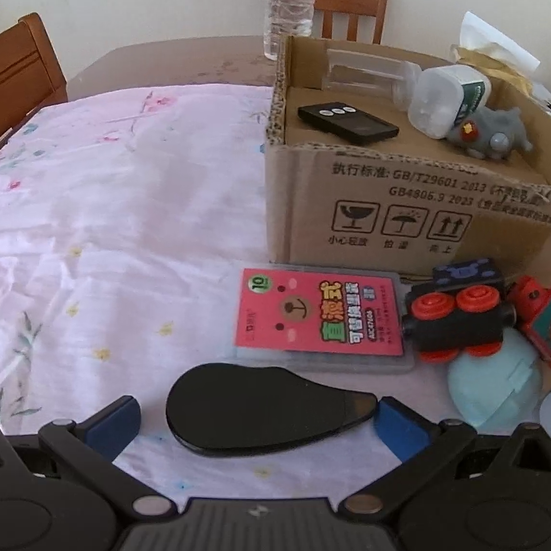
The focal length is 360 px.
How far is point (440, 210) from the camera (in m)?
0.143
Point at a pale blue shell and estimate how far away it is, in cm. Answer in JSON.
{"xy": [496, 383], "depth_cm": 13.3}
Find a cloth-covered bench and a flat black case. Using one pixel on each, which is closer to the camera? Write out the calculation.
Cloth-covered bench: at (68, 231), depth ≈ 20.6 cm
Flat black case: at (262, 415), depth ≈ 14.2 cm
Comparison: 14.2 < 20.6
Closer to the camera: flat black case
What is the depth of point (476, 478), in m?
0.060
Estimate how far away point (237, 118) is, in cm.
28.5
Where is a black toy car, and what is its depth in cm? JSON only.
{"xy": [453, 317], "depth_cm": 13.4}
